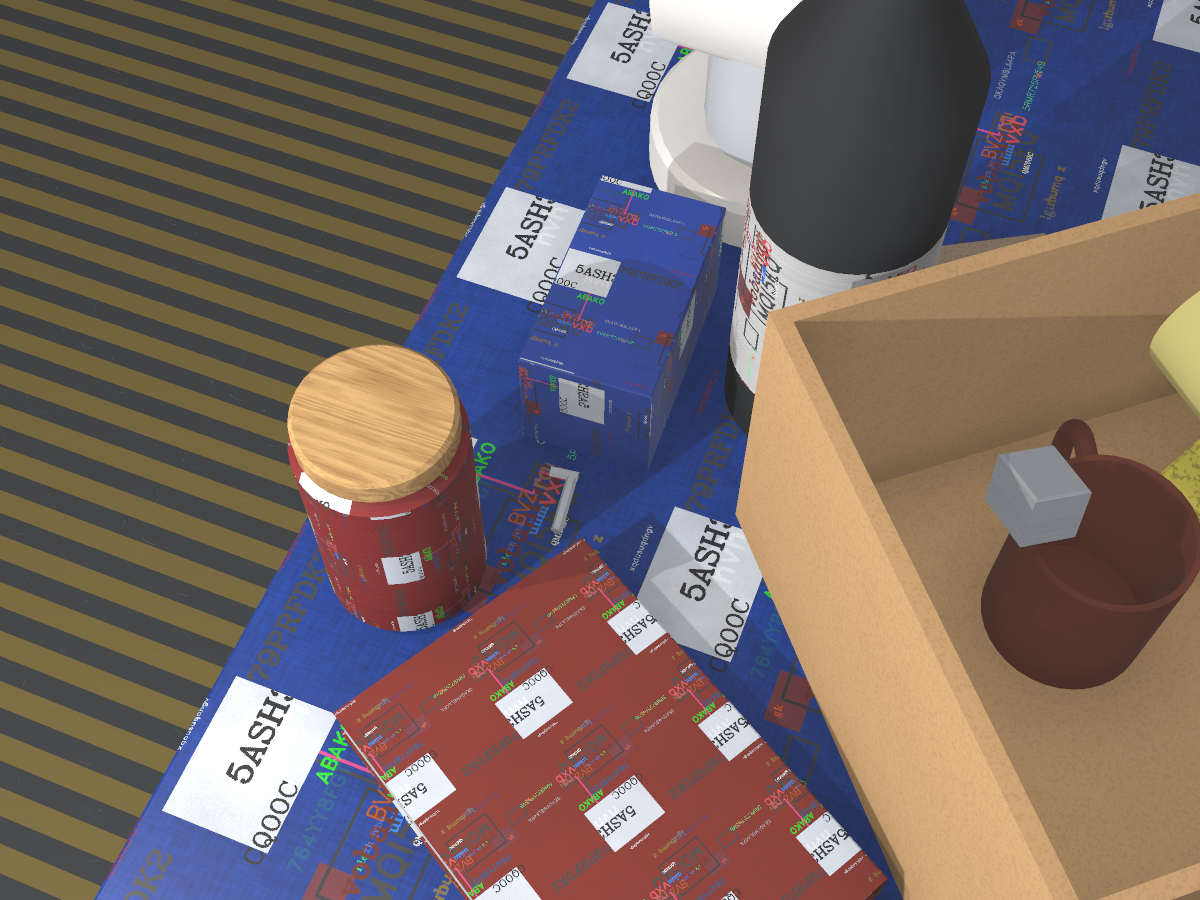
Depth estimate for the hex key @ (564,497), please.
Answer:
approx. 759 mm
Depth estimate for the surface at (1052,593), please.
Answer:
approx. 649 mm
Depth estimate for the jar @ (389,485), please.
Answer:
approx. 610 mm
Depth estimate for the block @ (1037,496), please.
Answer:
approx. 621 mm
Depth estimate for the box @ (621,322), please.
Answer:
approx. 734 mm
